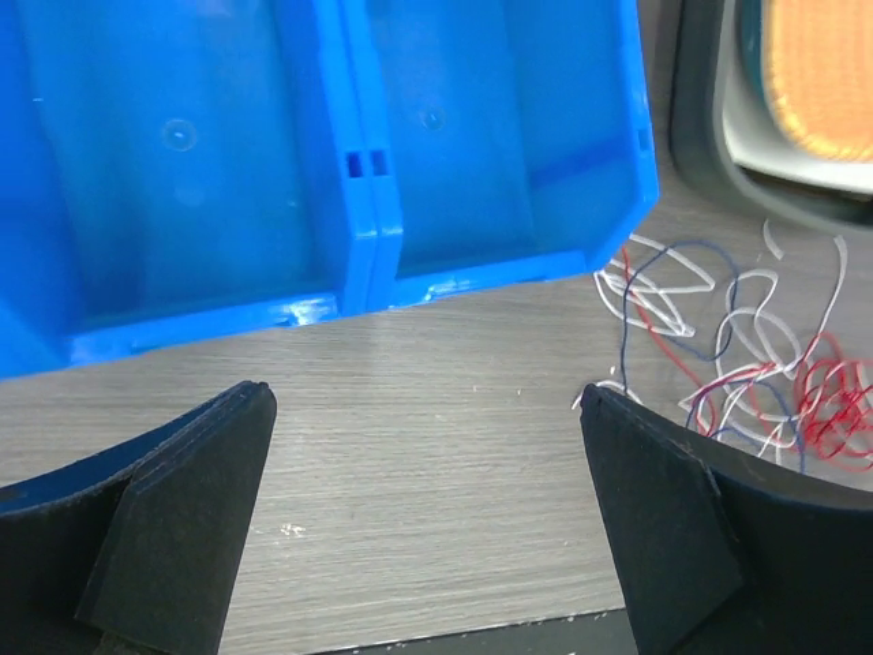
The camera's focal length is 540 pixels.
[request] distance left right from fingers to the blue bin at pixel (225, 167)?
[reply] Left: 11.6 centimeters
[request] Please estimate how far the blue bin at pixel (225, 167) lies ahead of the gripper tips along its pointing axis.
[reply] 18.5 centimeters
